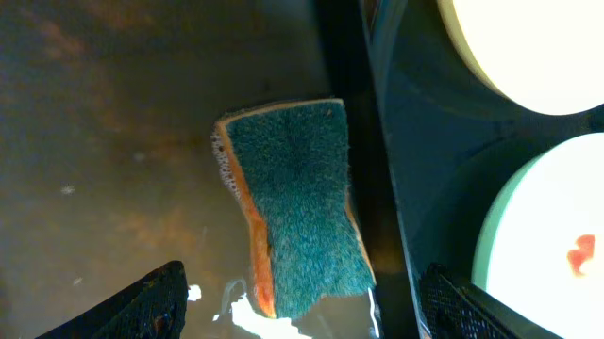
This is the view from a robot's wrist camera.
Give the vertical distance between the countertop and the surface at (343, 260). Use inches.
~1.0 in

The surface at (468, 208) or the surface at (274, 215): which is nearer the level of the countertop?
the surface at (468, 208)

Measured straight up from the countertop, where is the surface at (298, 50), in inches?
~0.0 in

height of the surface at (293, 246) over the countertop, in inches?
~1.0 in

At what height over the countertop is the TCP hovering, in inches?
~2.2 in

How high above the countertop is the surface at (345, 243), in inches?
~1.0 in

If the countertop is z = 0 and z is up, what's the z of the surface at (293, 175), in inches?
~1.0 in

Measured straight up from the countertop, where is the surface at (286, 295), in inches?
~1.0 in

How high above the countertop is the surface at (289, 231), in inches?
~1.0 in

